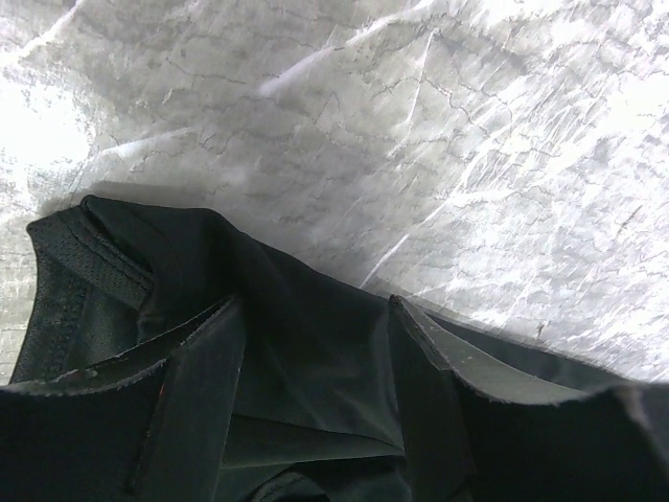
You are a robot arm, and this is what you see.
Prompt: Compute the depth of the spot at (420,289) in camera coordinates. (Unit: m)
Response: 0.182 m.

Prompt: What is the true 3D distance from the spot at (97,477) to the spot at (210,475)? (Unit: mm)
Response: 54 mm.

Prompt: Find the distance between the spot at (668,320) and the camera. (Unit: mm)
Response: 279 mm.

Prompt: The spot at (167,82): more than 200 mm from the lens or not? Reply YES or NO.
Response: NO.

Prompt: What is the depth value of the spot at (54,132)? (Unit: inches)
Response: 4.2 in.

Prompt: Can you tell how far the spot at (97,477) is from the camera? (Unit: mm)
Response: 62 mm.

